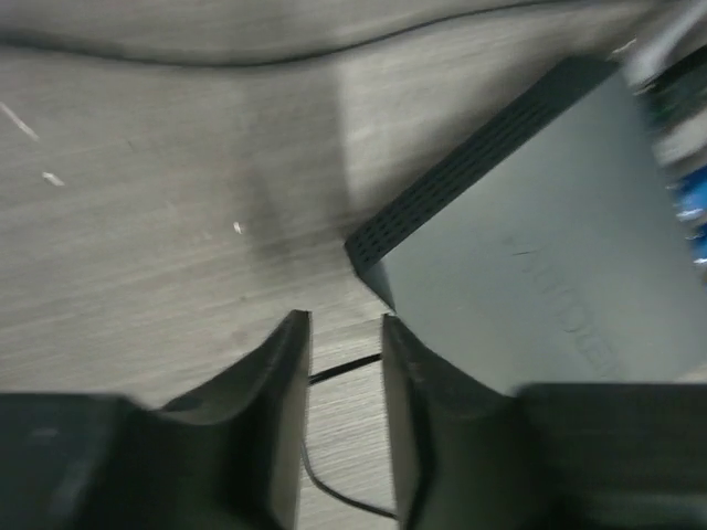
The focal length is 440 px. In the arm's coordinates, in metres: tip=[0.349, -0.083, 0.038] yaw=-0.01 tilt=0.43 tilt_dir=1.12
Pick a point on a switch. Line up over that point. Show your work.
Switch: at (552, 254)
Where the gripper would land: (333, 285)
Error right in the picture ≈ 0.075 m
Error up in the picture ≈ 0.019 m
Picture right, in the arm's axes = (cos(yaw), sin(yaw)) = (cos(-0.01), sin(-0.01)) = (1.000, -0.010)
Picture up, in the arm's axes = (-sin(yaw), cos(yaw)) = (0.010, 1.000)
Move = error right × picture right + error up × picture up = 0.075 × (1.000, -0.010) + 0.019 × (0.010, 1.000) = (0.075, 0.018) m
Goal = tip + move = (0.349, -0.083) + (0.075, 0.018) = (0.424, -0.065) m
Distance to move = √(0.075² + 0.018²) = 0.077 m
Lined up before the move (within 0.02 m)? 0.077 ≥ 0.02, so no
